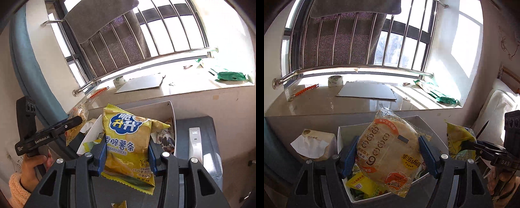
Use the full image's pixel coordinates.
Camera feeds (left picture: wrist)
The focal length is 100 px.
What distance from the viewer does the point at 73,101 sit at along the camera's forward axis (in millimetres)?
795

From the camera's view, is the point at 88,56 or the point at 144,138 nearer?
the point at 144,138

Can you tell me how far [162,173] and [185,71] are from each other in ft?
1.903

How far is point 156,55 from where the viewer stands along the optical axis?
2.107 feet

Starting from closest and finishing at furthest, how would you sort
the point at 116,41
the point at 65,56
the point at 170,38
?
1. the point at 170,38
2. the point at 116,41
3. the point at 65,56

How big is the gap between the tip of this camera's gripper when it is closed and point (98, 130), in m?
0.285

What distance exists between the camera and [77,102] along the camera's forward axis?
830mm

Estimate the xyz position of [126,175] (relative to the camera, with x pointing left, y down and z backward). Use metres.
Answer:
(0.000, 0.076, -0.097)

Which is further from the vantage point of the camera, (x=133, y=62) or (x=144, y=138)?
(x=133, y=62)

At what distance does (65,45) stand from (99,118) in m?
0.937

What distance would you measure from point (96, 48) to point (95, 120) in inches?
26.46

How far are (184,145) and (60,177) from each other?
336 mm

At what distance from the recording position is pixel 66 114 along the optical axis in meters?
0.650

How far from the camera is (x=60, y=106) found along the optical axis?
60.2cm

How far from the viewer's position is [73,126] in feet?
0.586

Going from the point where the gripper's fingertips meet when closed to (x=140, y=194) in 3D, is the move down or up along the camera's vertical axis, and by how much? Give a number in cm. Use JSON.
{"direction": "down", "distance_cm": 19.9}

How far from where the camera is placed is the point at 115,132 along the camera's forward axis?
0.354ft

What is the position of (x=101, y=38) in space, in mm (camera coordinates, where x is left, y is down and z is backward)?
(213, -618, -657)

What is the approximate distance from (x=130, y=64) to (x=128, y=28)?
1.000 feet

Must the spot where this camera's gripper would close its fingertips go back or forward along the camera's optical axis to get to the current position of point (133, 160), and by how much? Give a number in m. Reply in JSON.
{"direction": "back", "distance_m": 0.033}

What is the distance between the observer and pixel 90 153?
7.8 centimetres

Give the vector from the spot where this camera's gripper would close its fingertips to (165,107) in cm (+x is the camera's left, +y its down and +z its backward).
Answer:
(-13.3, -4.8, -19.0)

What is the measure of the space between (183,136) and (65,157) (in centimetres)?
115.3

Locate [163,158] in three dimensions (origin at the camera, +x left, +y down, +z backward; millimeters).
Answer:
(-32, 41, -72)

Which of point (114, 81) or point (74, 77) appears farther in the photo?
point (74, 77)

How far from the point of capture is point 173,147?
200mm

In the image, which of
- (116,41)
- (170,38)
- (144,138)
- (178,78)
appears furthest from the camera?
(116,41)
